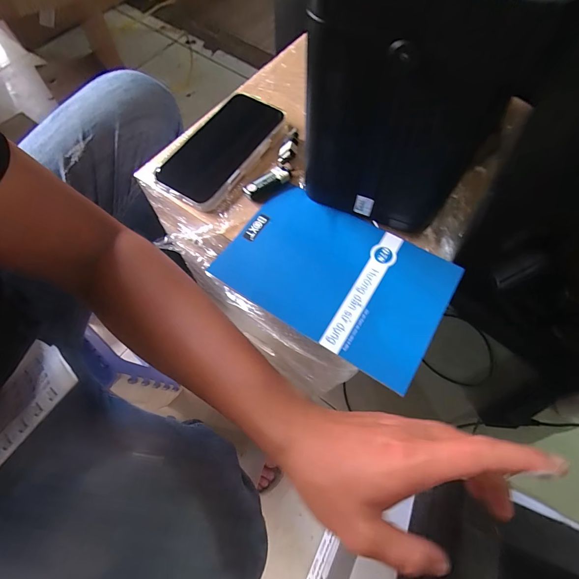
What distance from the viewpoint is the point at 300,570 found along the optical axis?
2.186 feet

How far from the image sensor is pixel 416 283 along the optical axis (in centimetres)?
30.9

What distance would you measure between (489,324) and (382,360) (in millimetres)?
788

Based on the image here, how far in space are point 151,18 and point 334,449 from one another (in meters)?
1.86

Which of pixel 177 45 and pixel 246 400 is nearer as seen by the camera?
pixel 246 400

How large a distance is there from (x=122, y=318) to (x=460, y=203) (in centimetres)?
35.0

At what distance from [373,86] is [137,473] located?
1.190 feet

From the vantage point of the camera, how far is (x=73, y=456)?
28.8cm

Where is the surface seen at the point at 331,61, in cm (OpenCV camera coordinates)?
(3.0, -16.3, 23.0)

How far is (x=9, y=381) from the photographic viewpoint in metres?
0.36

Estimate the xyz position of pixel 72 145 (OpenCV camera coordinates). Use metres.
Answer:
(-0.300, -0.198, 0.444)

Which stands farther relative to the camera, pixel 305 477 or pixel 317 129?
pixel 317 129

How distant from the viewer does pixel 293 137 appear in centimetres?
36.9

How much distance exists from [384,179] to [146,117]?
36.0 cm

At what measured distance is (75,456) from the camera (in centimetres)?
28.8

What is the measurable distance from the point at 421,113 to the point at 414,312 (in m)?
0.18

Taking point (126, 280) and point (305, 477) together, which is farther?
point (126, 280)

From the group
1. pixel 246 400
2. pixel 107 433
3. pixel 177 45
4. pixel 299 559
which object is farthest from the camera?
pixel 177 45

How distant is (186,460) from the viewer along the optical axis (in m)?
0.28

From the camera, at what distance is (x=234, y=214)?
34.0 cm

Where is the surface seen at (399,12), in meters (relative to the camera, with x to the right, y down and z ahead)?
(0.059, -0.149, 0.173)

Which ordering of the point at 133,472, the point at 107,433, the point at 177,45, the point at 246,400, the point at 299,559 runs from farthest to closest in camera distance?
the point at 177,45 → the point at 299,559 → the point at 107,433 → the point at 133,472 → the point at 246,400

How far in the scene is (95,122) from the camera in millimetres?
444
